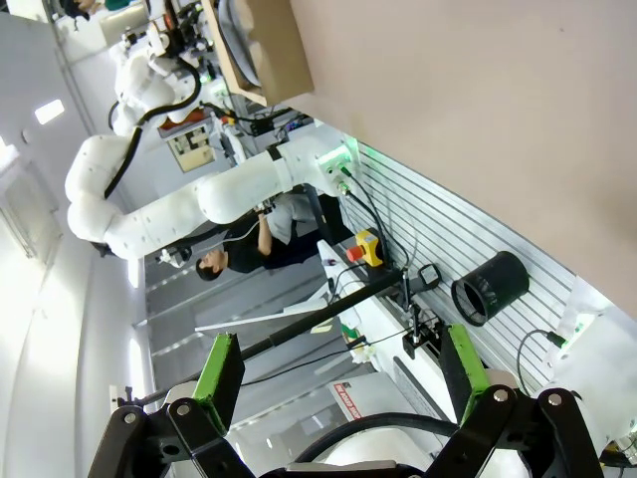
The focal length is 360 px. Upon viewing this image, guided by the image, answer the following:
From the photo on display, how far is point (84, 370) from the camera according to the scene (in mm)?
2376

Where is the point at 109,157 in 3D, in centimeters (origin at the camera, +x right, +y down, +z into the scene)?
(-54.5, -23.2, 81.8)

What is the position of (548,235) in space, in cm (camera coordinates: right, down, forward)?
(18.8, -0.9, 25.5)

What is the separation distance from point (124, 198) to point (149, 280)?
73.59 inches

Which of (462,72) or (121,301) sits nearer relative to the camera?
(462,72)

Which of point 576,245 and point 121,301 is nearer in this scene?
point 576,245

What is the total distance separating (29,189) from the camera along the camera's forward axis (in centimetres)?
250.4

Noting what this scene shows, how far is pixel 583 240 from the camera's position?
0.720 feet

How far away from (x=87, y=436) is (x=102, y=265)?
2.120 m

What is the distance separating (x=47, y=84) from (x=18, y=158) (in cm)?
178.2

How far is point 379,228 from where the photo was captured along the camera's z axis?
0.913 meters

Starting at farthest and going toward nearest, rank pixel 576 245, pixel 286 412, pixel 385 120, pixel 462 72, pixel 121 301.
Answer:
pixel 121 301
pixel 286 412
pixel 385 120
pixel 462 72
pixel 576 245

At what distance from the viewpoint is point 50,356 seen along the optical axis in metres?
2.029

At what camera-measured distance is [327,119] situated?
22.73 inches

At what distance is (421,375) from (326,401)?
2012 mm

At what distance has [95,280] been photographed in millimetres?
3257

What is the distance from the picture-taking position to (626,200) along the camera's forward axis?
6.68 inches

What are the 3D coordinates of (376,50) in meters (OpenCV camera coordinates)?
(0.064, -0.216, 0.354)

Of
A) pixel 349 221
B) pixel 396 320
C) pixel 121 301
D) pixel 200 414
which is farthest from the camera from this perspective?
pixel 121 301

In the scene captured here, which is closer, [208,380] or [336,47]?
[208,380]

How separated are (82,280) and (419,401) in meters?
3.320

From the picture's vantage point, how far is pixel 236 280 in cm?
415.2

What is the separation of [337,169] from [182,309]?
3.611 m
